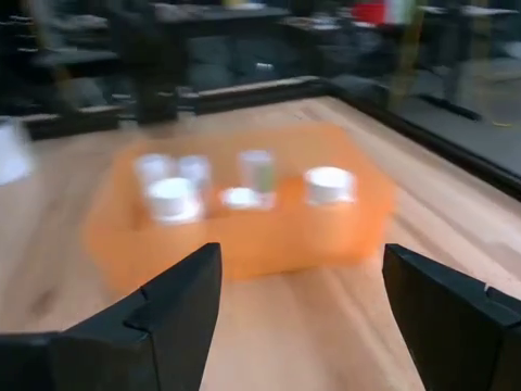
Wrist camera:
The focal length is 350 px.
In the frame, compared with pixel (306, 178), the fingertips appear lower.
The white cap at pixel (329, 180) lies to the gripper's right.
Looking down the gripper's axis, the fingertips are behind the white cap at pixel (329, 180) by 17.6 cm.
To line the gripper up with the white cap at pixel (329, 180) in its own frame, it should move 3.4 cm to the right and 3.2 cm down.
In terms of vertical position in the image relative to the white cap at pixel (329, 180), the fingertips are further down.
